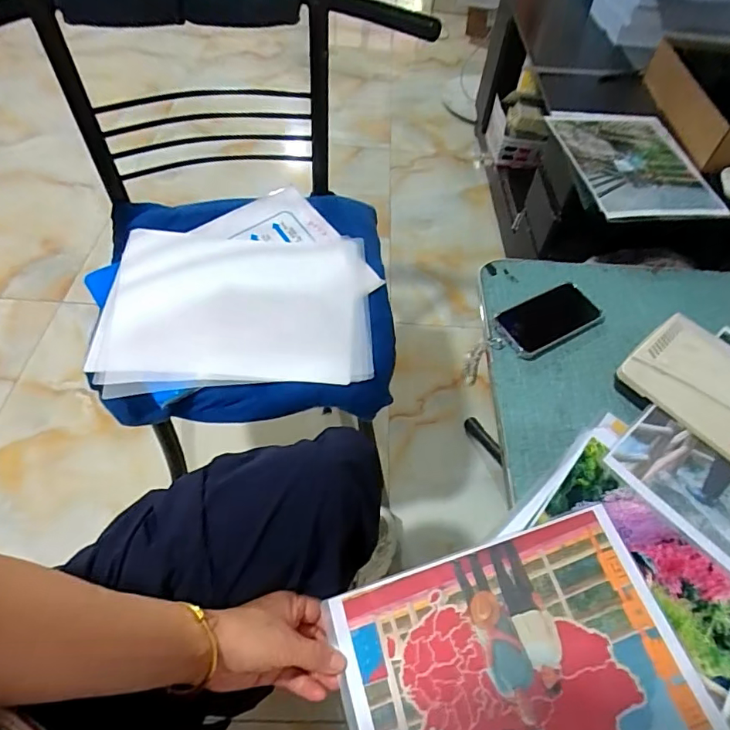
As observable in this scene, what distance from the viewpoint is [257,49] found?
2.096 meters

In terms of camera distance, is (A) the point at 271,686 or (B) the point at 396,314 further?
(B) the point at 396,314

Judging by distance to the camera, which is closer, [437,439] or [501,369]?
[501,369]

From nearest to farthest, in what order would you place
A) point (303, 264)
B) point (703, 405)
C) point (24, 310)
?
point (703, 405) < point (303, 264) < point (24, 310)

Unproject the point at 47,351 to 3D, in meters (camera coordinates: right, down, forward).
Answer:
(-0.744, -0.035, 1.183)

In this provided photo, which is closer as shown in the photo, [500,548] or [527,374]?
[500,548]

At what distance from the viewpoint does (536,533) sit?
496mm

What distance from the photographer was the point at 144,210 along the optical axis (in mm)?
709

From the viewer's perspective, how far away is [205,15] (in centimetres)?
60.2

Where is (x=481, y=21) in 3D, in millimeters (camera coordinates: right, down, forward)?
(559, -1634, 2236)

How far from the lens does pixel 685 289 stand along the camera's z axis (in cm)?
71.5

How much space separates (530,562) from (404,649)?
14.6 cm

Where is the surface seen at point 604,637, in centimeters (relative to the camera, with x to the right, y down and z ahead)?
(22.1, 24.9, 45.0)

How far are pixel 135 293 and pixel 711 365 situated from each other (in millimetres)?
724

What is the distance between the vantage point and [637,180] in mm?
777

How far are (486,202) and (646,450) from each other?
3.520 feet

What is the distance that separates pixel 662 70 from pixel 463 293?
63.3 centimetres

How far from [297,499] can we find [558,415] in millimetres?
334

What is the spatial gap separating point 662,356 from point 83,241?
140.4cm

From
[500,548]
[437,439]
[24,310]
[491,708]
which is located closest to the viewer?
[491,708]

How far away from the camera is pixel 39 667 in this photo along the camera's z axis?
0.328m

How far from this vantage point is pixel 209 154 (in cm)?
69.5

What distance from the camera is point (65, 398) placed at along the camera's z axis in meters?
1.085
